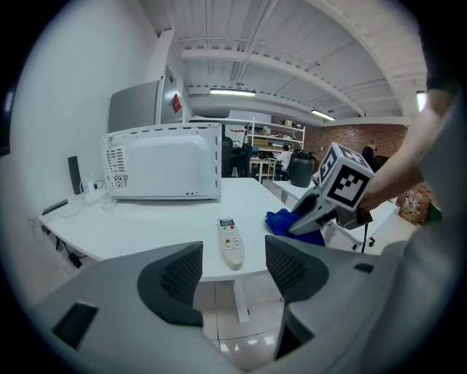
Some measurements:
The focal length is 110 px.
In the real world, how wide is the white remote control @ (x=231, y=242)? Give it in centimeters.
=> 4.3cm
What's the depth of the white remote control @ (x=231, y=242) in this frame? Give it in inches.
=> 8.0in
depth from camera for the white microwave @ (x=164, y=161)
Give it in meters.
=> 0.287m
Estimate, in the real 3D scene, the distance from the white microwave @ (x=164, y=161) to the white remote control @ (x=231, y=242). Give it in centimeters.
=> 28.4cm
